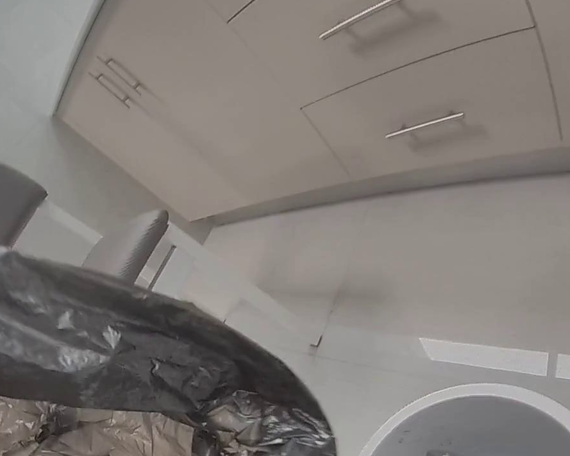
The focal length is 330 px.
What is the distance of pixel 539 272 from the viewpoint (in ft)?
1.631

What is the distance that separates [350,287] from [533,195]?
0.439 meters

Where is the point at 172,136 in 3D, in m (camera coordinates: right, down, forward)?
(-0.314, -0.268, 0.920)

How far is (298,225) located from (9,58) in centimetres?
117.2

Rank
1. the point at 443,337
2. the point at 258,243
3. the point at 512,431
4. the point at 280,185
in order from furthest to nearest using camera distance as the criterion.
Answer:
the point at 258,243
the point at 280,185
the point at 443,337
the point at 512,431

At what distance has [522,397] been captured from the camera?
8.52 inches

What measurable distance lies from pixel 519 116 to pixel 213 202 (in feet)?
3.035

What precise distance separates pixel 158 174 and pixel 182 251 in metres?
0.741

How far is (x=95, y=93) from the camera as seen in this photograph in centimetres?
85.9

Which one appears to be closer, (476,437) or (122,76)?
(476,437)

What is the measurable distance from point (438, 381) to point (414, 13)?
1.885ft

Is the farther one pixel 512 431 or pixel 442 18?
pixel 442 18

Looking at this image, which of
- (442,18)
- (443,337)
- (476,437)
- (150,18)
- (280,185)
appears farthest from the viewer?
(280,185)

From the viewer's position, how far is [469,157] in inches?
24.18

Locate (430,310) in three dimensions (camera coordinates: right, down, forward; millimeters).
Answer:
(277, 147, 590)

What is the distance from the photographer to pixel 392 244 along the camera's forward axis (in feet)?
2.486

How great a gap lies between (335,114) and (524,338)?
53.1 cm

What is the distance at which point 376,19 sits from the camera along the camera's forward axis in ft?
1.586

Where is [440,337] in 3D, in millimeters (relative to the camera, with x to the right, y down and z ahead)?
(279, 185, 540)

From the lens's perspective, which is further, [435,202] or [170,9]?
[435,202]

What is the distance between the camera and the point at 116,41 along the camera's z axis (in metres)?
0.682

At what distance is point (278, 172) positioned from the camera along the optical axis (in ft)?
2.925

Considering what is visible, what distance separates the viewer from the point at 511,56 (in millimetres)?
432
